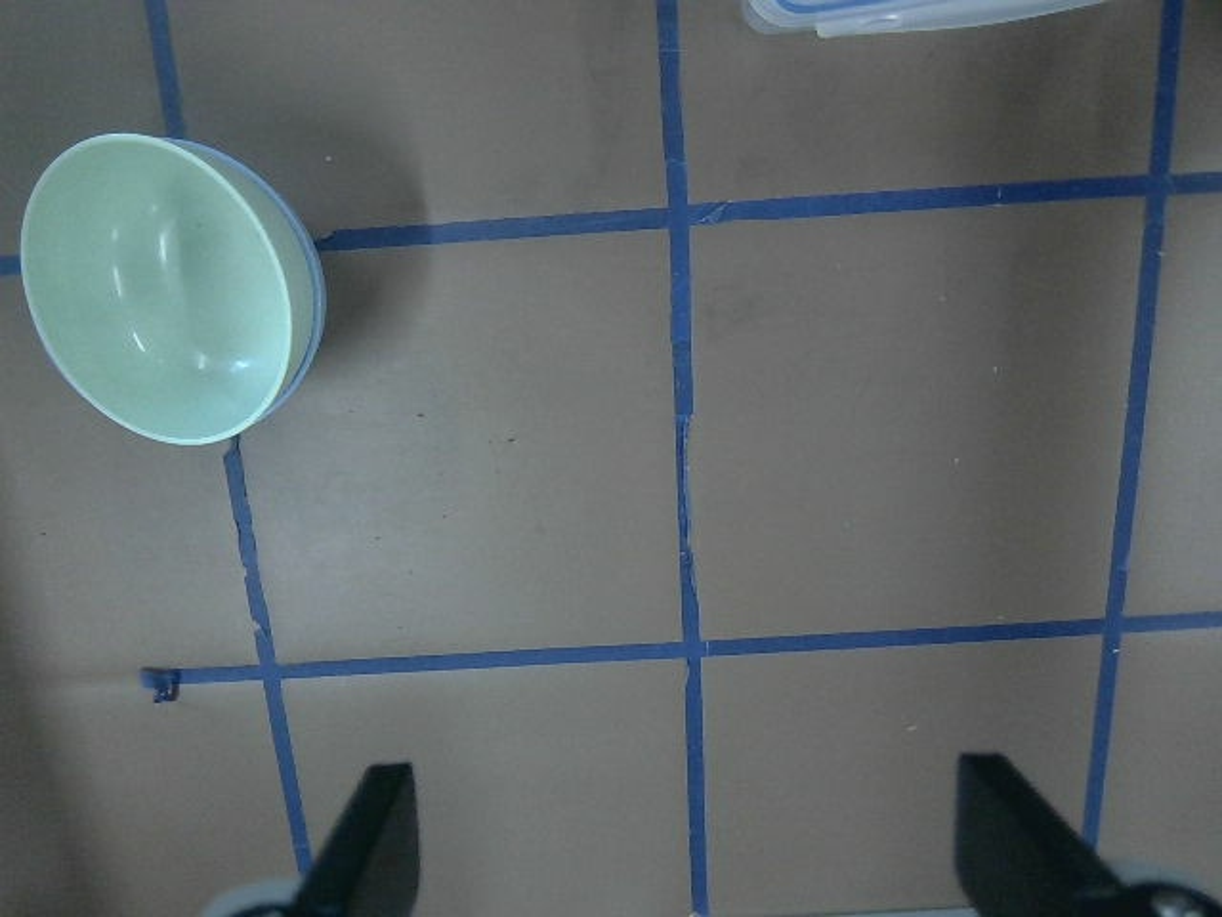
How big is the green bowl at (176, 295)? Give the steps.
True size ≈ 13.8 cm
Edges: (50, 165), (283, 399)
Size in the image = √((283 - 50)² + (399 - 165)²) = 330 px
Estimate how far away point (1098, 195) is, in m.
0.438
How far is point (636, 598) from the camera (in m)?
0.500
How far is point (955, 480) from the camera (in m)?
0.478
